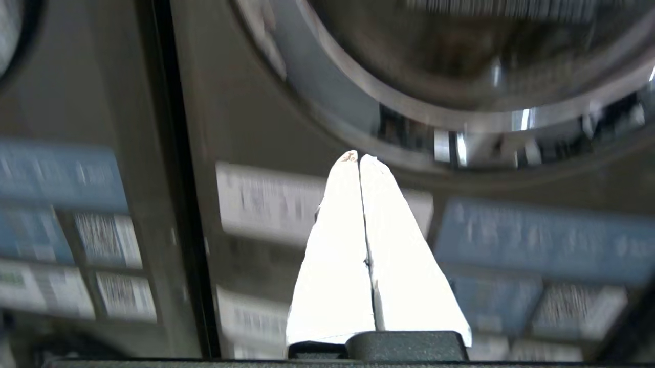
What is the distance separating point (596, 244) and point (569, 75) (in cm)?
22.1

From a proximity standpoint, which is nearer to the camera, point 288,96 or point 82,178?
point 288,96

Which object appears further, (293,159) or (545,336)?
(545,336)

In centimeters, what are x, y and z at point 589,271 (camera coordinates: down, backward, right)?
(11.2, -44.0, 34.7)

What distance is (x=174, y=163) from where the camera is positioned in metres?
0.502

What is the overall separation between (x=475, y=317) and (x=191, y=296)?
49.1cm

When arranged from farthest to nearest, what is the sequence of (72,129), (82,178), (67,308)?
(67,308) > (82,178) > (72,129)

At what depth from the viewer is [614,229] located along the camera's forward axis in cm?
40.5

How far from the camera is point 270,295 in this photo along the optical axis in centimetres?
53.9

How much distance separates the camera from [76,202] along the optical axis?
0.503 m

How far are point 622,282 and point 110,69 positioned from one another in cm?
71.8

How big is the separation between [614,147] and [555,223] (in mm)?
104

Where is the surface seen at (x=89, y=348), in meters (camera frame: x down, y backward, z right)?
(0.346, -0.713, -0.509)

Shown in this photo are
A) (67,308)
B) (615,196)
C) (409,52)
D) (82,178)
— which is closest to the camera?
(409,52)

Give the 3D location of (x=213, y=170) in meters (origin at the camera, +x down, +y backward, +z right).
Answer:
(-0.021, -0.437, -0.148)

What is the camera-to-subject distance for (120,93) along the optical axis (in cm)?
42.5

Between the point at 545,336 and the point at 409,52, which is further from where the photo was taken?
the point at 545,336

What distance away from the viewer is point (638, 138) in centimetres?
35.0

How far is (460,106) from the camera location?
371 mm

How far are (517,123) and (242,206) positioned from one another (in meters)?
0.348

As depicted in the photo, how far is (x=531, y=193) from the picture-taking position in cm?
39.1

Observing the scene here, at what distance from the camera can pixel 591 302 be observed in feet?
1.544

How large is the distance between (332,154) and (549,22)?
25.2cm
